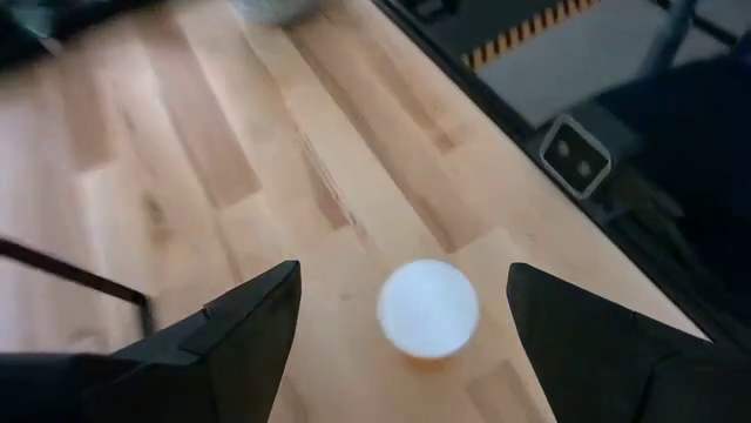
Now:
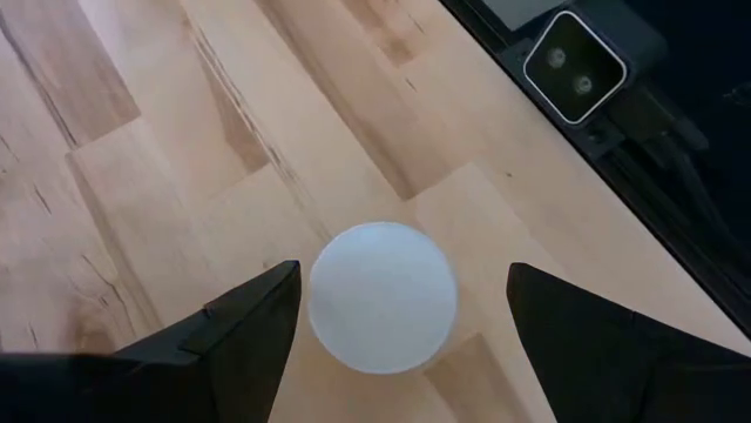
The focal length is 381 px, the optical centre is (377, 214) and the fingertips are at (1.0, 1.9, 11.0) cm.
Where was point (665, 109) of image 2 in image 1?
[646, 186]
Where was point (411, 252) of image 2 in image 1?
[448, 279]
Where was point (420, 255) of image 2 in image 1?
[454, 283]
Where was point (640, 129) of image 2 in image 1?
[633, 202]
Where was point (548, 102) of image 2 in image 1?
[563, 181]
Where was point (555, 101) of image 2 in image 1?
[568, 180]
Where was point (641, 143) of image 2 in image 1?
[638, 214]
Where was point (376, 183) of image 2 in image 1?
[427, 242]
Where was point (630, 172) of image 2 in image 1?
[634, 235]
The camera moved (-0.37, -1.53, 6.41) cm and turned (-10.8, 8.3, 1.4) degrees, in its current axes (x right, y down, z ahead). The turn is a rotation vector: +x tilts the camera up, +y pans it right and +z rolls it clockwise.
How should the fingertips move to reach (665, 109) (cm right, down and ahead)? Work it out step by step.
Match in image 1: (646, 186)
Lens distortion: small
Corrected for the turn = (646, 186) rotated by (10.8, -8.3, -1.4) degrees = (576, 112)
Parallax in x = 576 - 665 = -89 px
Pixels from centre = 576 - 377 = 199 px
Depth = (focal length * move right - pixels from centre * move ahead) / parallax = (381 * (-0.37) - 199 * 6.41) / (-89) = (-140.97 - 1275.59) / (-89) = -1416.56 / (-89) = 15.9 cm
Right of the camera ~ 12.2 cm
Down from the camera ~ -4.5 cm
From the fingertips = (right, down, depth) - fingertips = (12.2, -4.5, 15.9) - (1.0, 1.9, 11.0) = (11.2, -6.4, 4.9) cm
Is that point where the fingertips would close? no
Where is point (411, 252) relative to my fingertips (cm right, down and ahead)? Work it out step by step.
Match in image 1: (448, 279)
Lens distortion: small
Corrected for the turn = (448, 279) rotated by (10.8, -8.3, -1.4) degrees = (392, 205)
Parallax in y = 205 - 252 = -47 px
Pixels from centre = 205 - 214 = -9 px
Depth = (focal length * move down - pixels from centre * move ahead) / parallax = (381 * (-1.53) - (-9) * 6.41) / (-47) = (-582.93 - (-57.69)) / (-47) = -525.24 / (-47) = 11.2 cm
Right of the camera = (x - centre x) * depth / focal length = (411 - 377) * 11.2 / 381 = 1.0 cm
Down from the camera = (y - centre y) * depth / focal length = (252 - 214) * 11.2 / 381 = 1.1 cm
From the fingertips = (right, down, depth) - fingertips = (1.0, 1.1, 11.2) - (1.0, 1.9, 11.0) = (0.0, -0.8, 0.2) cm
Is that point where the fingertips would close? maybe
